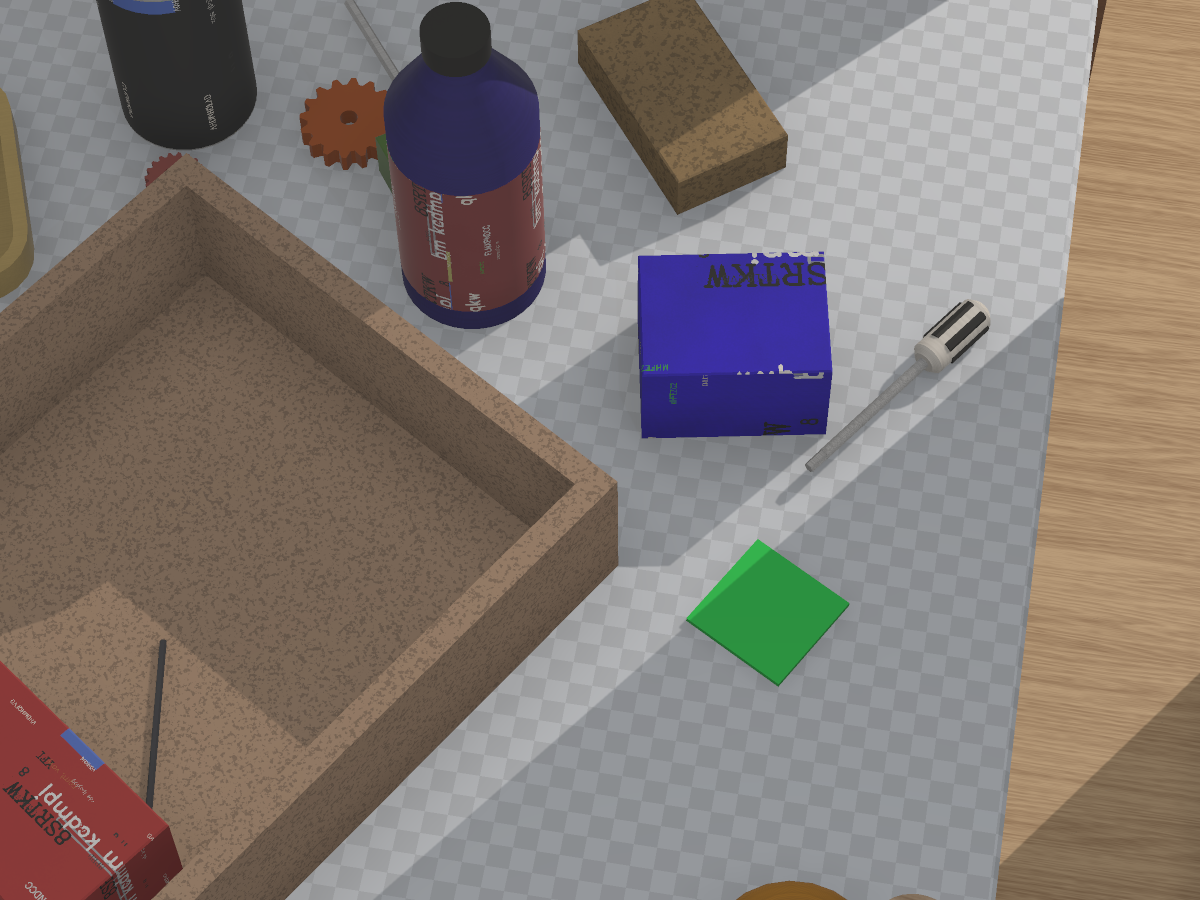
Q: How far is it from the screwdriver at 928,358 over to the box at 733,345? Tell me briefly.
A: Close to 0.10 m.
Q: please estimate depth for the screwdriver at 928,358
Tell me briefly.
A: Maybe 1.39 m.
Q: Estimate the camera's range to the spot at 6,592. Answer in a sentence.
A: It's about 1.35 m away.
